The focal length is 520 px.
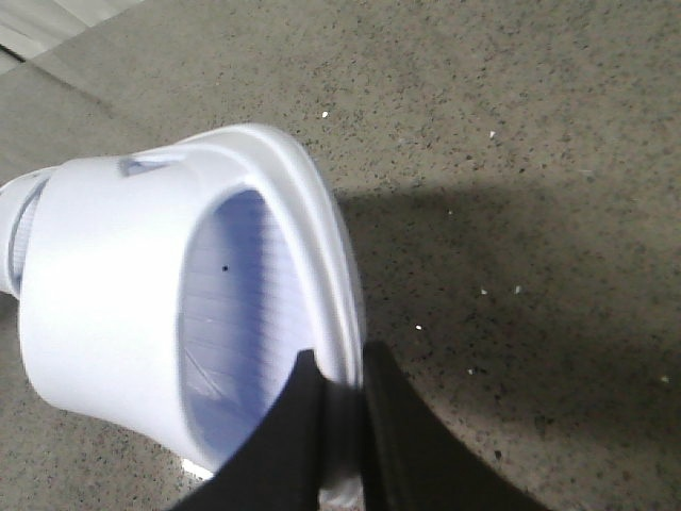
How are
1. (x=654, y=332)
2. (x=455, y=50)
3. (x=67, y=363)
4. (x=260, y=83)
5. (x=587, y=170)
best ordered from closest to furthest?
(x=67, y=363) < (x=654, y=332) < (x=587, y=170) < (x=455, y=50) < (x=260, y=83)

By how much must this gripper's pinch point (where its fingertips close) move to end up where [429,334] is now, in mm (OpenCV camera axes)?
(41, 12, 138)

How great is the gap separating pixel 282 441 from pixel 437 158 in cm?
23.7

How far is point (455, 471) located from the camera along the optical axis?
0.223ft

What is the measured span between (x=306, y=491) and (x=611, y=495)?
0.561ft

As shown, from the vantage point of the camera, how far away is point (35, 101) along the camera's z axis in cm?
74.9

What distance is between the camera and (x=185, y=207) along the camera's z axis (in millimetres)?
122

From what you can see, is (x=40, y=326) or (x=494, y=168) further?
(x=494, y=168)

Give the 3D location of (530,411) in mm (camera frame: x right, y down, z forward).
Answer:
(76, 69, 216)

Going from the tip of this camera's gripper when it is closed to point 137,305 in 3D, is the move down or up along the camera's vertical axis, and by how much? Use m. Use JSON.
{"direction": "up", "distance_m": 0.018}

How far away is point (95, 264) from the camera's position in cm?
12.8

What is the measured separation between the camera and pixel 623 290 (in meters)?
0.21

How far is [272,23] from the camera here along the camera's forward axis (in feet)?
1.47

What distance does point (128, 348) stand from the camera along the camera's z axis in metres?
0.12

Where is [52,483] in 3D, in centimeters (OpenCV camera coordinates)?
(-21.8, 17.8, 39.1)

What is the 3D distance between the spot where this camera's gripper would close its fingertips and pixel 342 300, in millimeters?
23

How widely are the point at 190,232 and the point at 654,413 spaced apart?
0.580 feet

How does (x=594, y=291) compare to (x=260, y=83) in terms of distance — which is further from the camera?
(x=260, y=83)

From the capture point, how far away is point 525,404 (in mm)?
218

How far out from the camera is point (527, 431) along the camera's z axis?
21.4 centimetres

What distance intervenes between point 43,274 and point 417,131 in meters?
0.23

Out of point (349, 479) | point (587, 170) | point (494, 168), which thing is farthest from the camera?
point (494, 168)

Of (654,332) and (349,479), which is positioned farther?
(654,332)

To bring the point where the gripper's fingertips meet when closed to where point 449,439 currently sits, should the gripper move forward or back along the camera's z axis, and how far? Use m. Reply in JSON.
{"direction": "back", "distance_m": 0.039}

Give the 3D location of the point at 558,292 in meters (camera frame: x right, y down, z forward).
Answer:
(0.093, 0.021, 0.227)

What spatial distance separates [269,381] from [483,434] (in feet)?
0.40

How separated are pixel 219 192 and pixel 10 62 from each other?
3.185ft
